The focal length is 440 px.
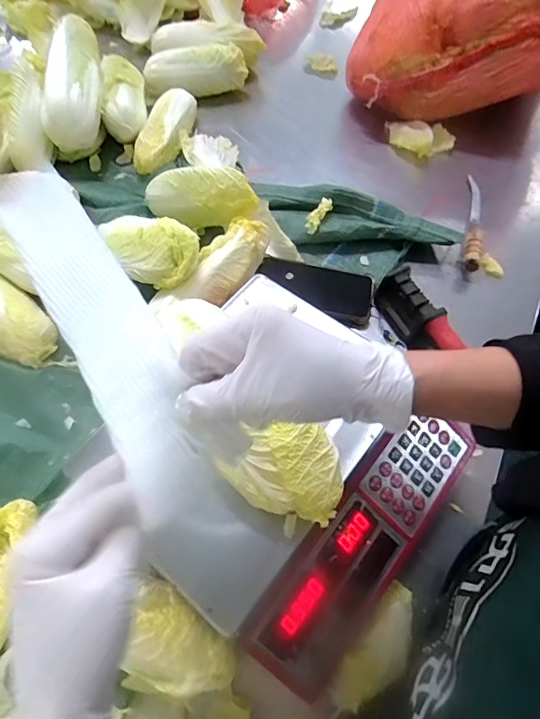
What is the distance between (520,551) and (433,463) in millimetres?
201

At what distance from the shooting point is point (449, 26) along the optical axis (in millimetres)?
686

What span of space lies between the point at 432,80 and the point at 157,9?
0.639 meters

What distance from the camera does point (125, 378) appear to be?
0.809ft

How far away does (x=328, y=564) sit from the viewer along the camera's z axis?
41.0 centimetres

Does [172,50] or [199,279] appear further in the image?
[172,50]

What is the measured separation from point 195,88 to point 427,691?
0.956 meters

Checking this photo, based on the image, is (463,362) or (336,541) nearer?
(463,362)

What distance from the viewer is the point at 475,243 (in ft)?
2.071

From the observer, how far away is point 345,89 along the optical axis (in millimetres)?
831

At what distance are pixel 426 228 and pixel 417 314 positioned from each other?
0.165 m

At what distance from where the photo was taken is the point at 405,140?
761mm

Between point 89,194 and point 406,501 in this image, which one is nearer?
point 406,501

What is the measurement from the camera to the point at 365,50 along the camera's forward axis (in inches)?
29.77

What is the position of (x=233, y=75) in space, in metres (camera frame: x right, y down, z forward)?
(-0.069, -0.534, 0.835)

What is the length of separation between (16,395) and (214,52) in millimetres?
689

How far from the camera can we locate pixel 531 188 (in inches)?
28.52

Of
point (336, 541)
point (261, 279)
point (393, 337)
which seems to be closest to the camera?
point (336, 541)

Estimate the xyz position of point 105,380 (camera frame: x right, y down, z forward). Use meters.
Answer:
(-0.091, 0.012, 0.247)

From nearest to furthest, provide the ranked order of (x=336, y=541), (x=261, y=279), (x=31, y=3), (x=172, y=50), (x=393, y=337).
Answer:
1. (x=336, y=541)
2. (x=261, y=279)
3. (x=393, y=337)
4. (x=172, y=50)
5. (x=31, y=3)

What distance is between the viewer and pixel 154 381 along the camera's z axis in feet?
0.802

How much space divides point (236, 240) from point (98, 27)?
2.631 feet

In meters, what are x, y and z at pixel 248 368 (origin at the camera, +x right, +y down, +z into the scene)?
(-0.011, 0.004, 0.224)
